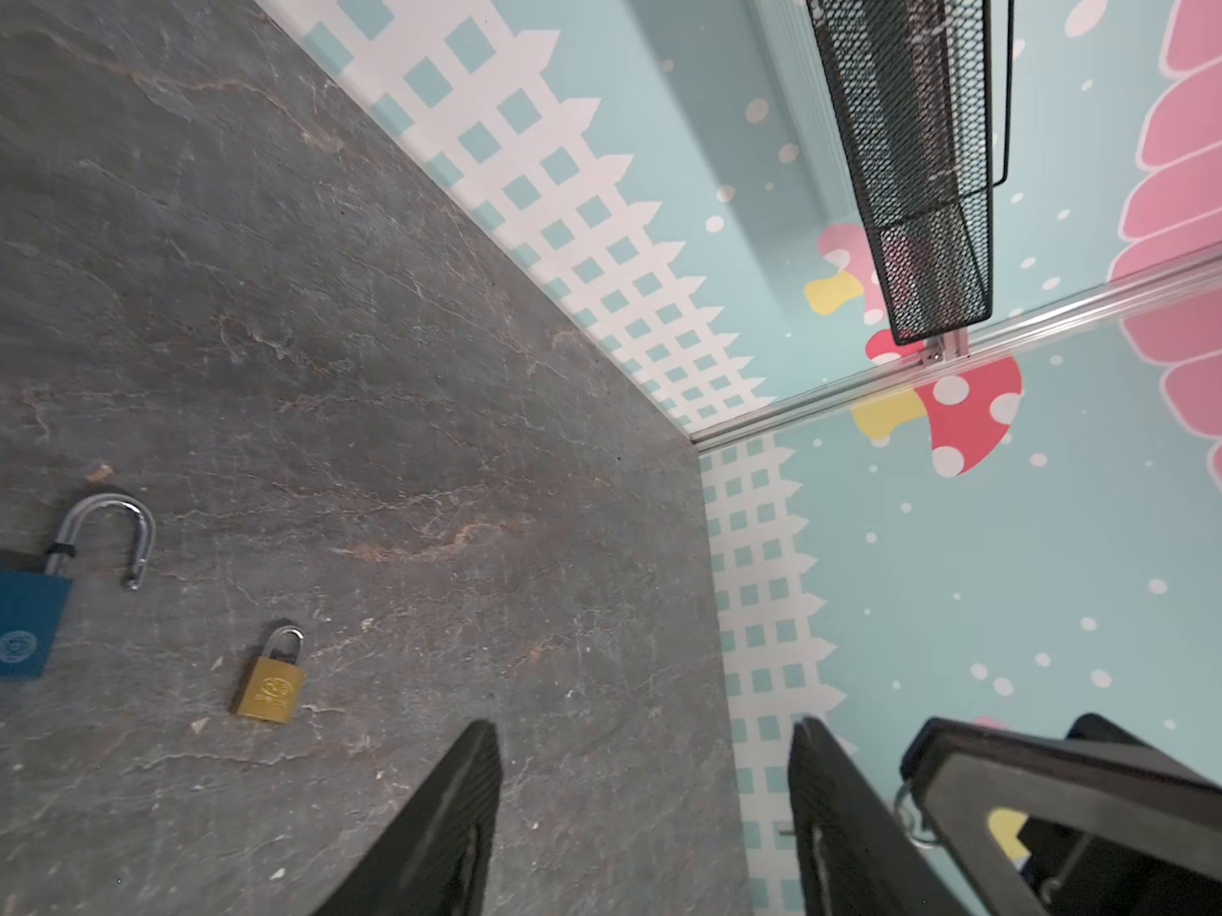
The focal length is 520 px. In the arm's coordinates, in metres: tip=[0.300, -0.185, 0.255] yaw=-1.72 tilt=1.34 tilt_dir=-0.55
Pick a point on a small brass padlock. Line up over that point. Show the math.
Small brass padlock: pixel (269, 697)
Going straight down, the gripper lands at: (56, 825)
Error right in the image ≈ 0.050 m
Error up in the image ≈ 0.050 m
Image right, in the arm's axes = (cos(yaw), sin(yaw)) = (cos(-1.72), sin(-1.72)) = (-0.149, -0.989)
Image up, in the arm's axes = (-sin(yaw), cos(yaw)) = (0.989, -0.149)
Move = error right × image right + error up × image up = 0.050 × (-0.149, -0.989) + 0.050 × (0.989, -0.149) = (0.042, -0.057) m
Goal = tip + move = (0.300, -0.185) + (0.042, -0.057) = (0.342, -0.242) m
Length of the move = √(0.042² + (-0.057)²) = 0.071 m
Lined up to begin with (within 0.02 m)? 0.071 ≥ 0.02, so no
